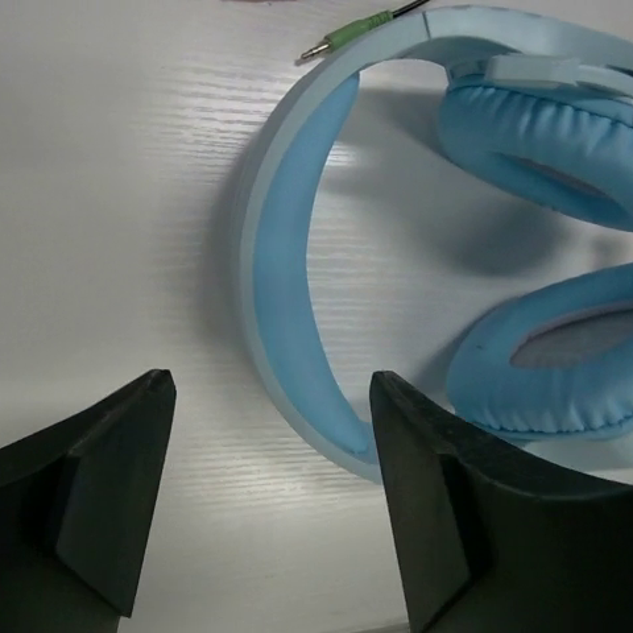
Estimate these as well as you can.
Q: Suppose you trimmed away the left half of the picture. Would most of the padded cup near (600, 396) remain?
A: yes
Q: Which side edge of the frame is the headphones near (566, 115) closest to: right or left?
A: right
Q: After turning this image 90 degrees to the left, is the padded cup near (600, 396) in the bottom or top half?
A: top
